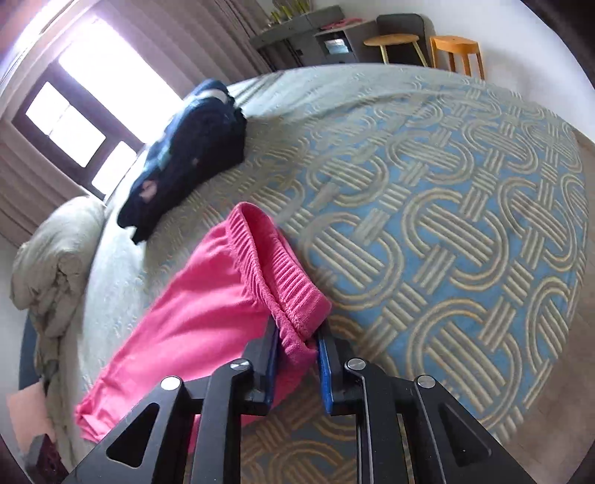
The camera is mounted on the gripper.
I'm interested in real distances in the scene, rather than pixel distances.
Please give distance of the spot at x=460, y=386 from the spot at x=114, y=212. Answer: about 1221 millimetres
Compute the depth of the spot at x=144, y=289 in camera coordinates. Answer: about 340 millimetres
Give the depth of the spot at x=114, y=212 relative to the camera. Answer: about 792 millimetres
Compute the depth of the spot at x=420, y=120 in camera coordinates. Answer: about 220 millimetres
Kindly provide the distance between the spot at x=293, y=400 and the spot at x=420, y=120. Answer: about 333 millimetres
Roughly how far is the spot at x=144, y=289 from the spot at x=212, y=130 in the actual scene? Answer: about 294 millimetres
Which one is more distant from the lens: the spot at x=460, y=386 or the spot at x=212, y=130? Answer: the spot at x=212, y=130
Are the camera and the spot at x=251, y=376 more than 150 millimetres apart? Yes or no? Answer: no
